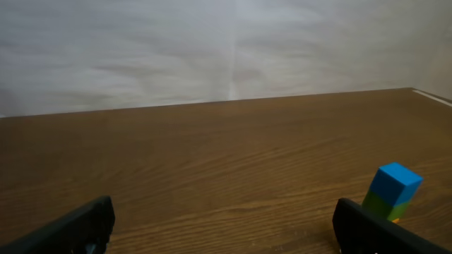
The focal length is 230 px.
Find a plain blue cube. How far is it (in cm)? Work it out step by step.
Position in the image: (396, 183)
Opposite edges: (384, 201), (404, 167)
Size in pixels = sqrt((404 - 384)^2 + (201 - 167)^2) = 39 px
Real size: about 3.9 cm
Depth = focal length * real size / size in pixels = 230 * 3.9 / 39 = 23.0 cm
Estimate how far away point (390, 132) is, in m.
0.57
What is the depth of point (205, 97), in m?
0.67
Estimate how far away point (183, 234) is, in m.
0.29
